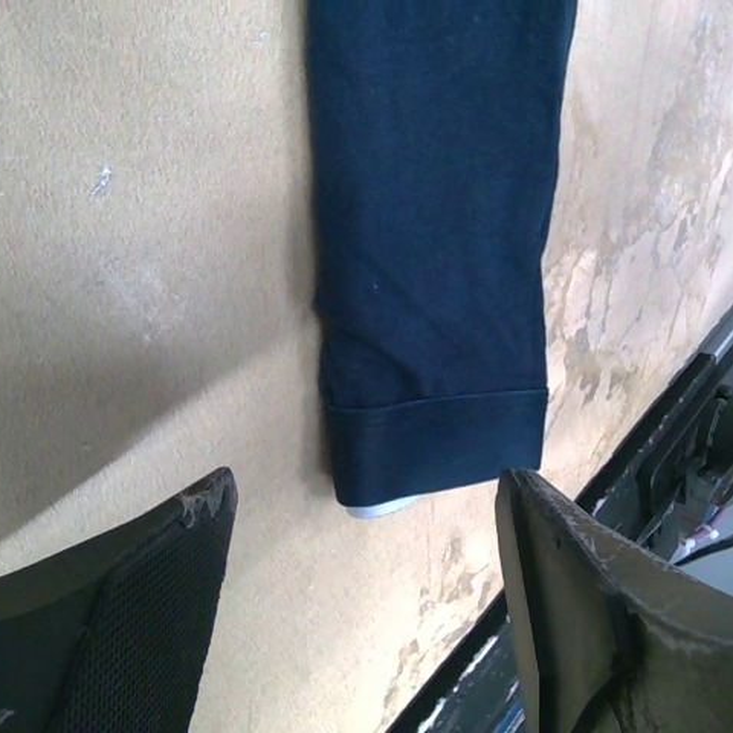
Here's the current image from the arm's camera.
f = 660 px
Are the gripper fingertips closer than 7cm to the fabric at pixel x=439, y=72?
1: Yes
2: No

2: No

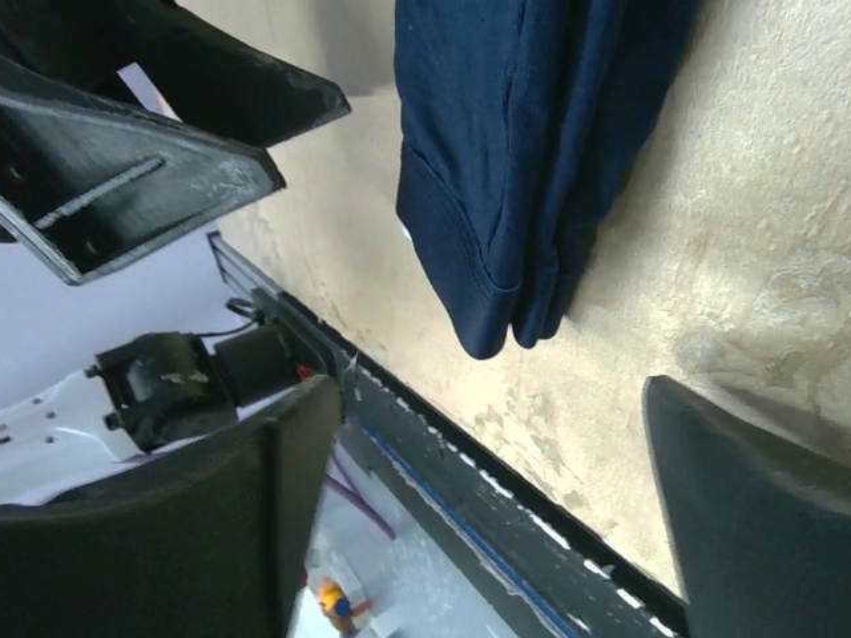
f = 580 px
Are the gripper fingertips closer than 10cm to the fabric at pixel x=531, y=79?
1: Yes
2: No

1: Yes

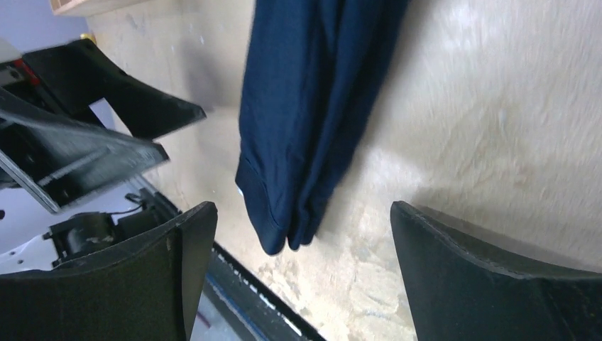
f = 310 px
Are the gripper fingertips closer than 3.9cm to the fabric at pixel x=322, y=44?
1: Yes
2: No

2: No

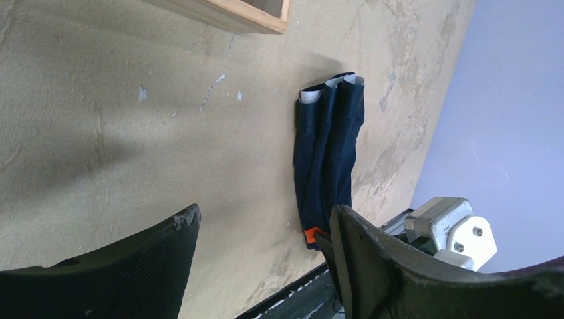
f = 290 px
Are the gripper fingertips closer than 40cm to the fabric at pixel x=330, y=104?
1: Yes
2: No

1: Yes

